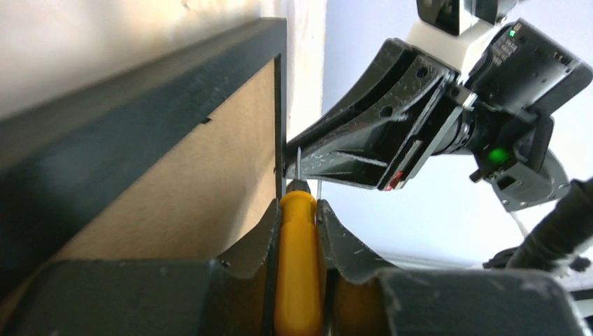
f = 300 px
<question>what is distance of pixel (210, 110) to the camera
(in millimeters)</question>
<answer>106 mm</answer>
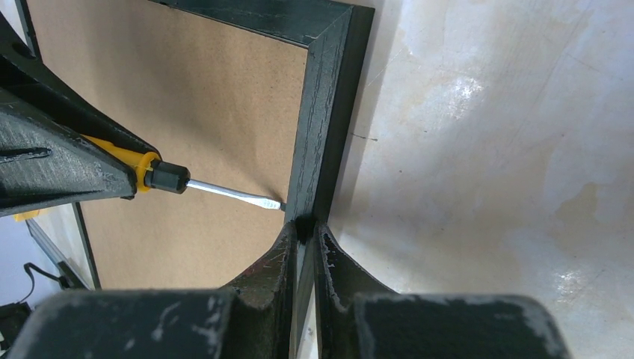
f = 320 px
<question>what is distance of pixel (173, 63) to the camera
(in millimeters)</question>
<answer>177 mm</answer>
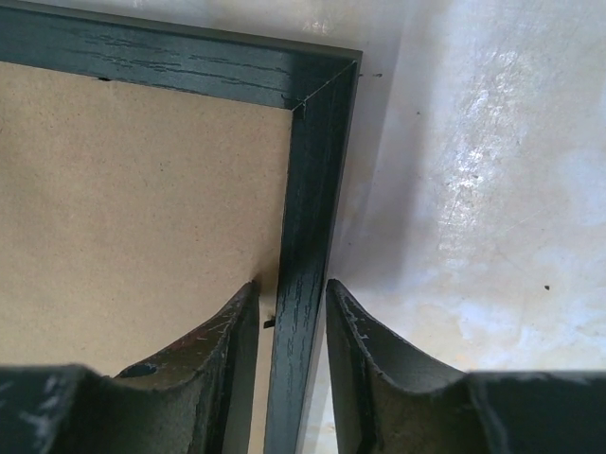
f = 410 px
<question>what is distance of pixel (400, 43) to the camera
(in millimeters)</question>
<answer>108 mm</answer>
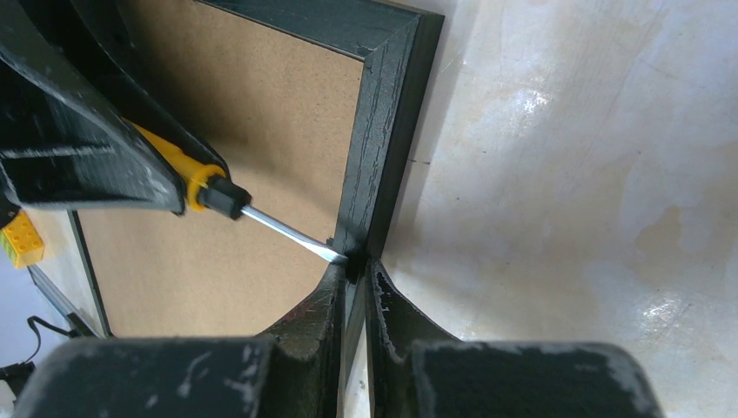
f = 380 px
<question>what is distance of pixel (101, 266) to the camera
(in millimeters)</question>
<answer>376 mm</answer>
